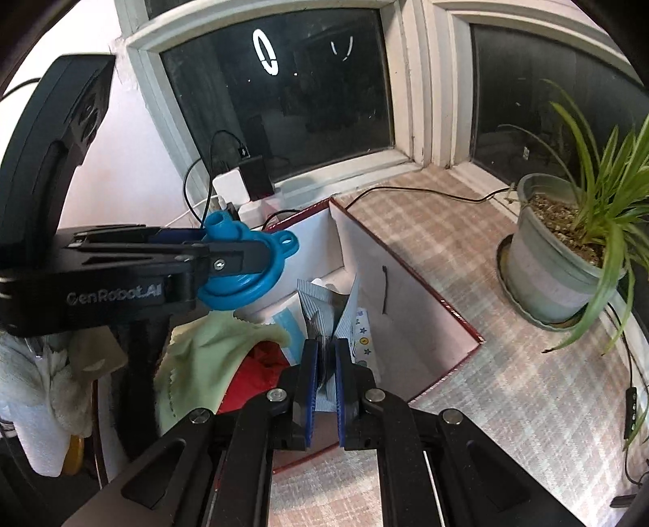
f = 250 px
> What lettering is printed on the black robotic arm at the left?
The word "Genrobot", followed by less legible letters
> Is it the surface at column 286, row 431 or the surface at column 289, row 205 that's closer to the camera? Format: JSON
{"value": "surface at column 286, row 431"}
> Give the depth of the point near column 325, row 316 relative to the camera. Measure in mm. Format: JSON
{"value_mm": 127}
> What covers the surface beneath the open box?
The surface is covered with a checked cloth in beige and pale tones.
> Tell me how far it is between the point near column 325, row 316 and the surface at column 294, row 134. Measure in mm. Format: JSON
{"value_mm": 365}
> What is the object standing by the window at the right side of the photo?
It is a potted plant with long, narrow green leaves.
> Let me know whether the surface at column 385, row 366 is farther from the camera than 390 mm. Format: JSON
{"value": false}
